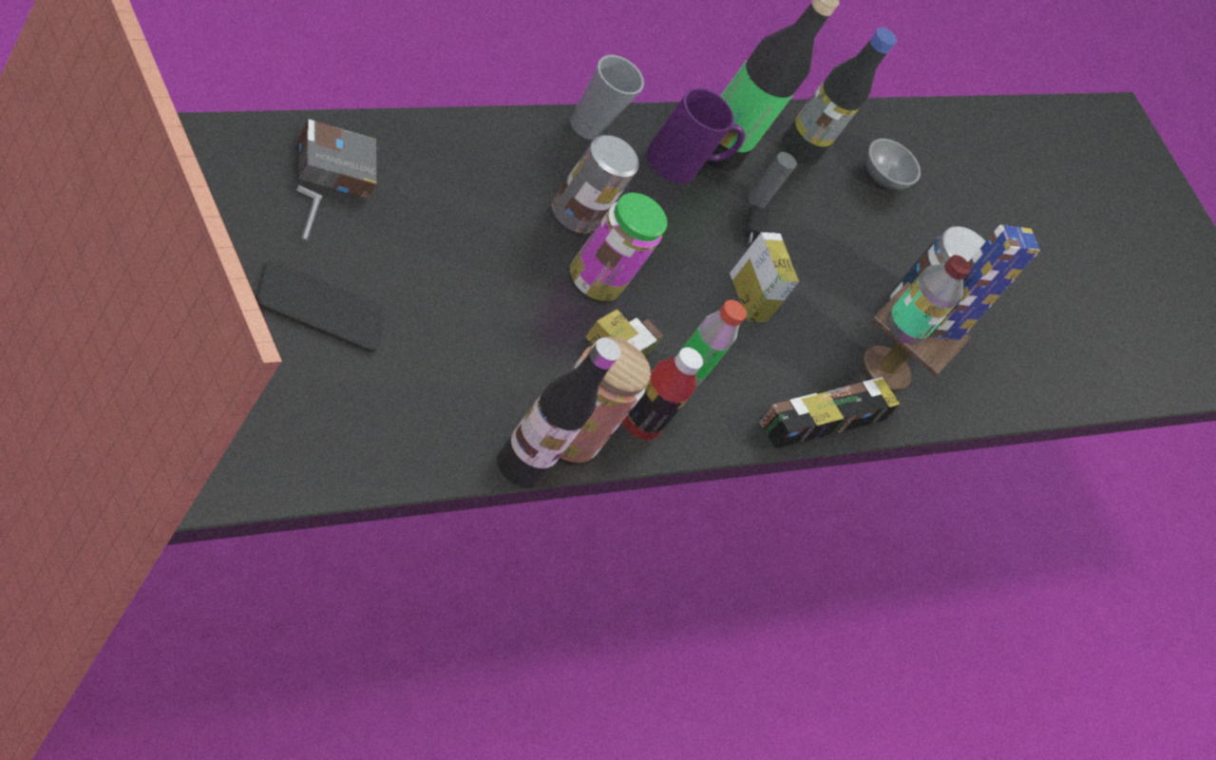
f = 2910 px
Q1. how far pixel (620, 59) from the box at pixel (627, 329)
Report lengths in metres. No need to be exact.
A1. 0.4 m

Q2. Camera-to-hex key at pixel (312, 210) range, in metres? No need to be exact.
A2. 3.5 m

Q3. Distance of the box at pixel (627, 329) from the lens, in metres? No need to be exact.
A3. 3.6 m

